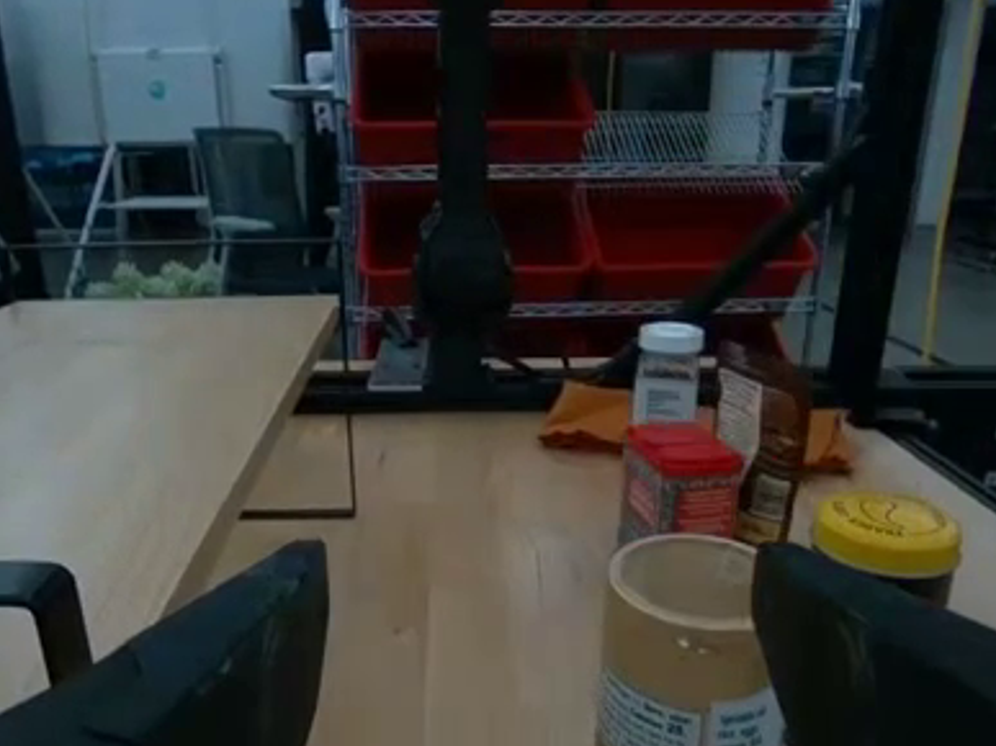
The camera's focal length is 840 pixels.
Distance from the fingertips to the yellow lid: 230 mm.
